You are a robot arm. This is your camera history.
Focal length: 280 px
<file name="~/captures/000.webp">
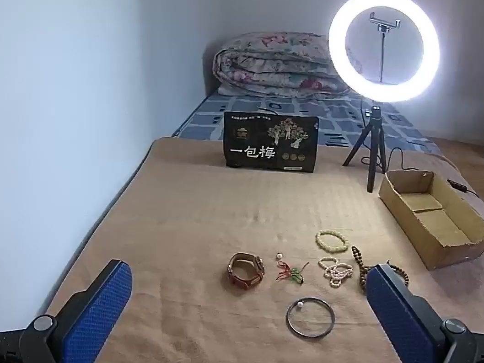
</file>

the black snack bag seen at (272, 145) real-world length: 238 mm
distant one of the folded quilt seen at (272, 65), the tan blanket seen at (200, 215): the folded quilt
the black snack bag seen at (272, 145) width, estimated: 141 mm
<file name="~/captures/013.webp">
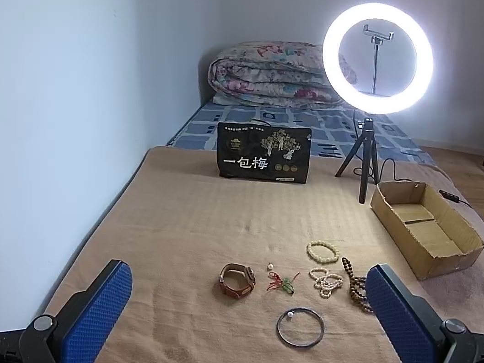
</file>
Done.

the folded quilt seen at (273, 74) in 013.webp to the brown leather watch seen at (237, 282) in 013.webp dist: 1126 mm
